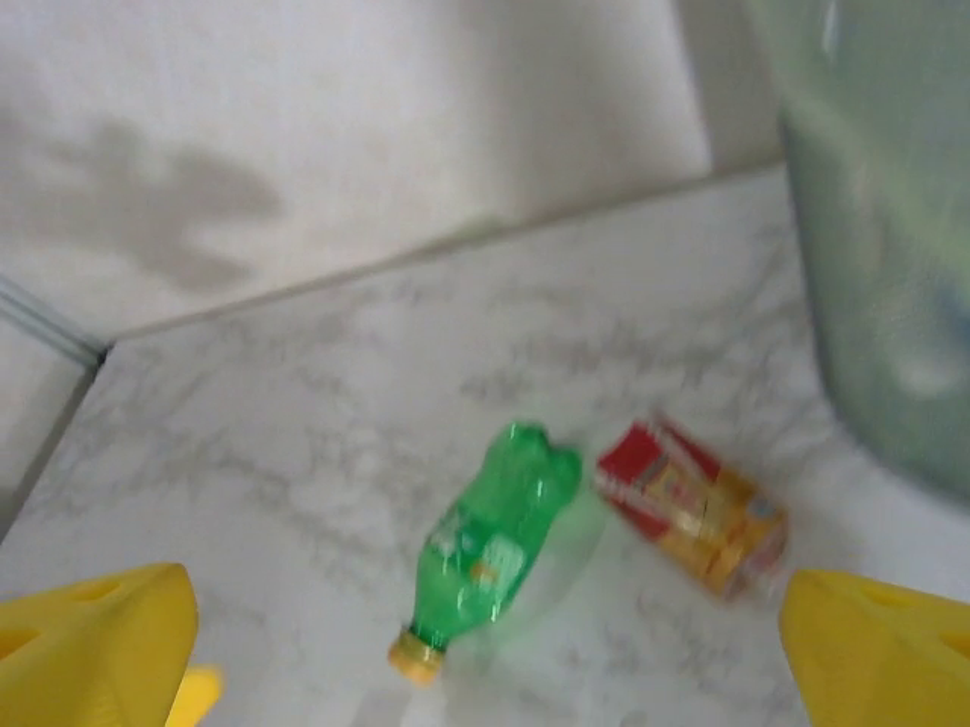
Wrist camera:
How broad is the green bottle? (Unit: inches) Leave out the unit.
2.3
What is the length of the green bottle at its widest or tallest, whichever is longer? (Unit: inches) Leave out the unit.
5.6
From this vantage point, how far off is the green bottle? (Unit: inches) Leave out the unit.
13.1
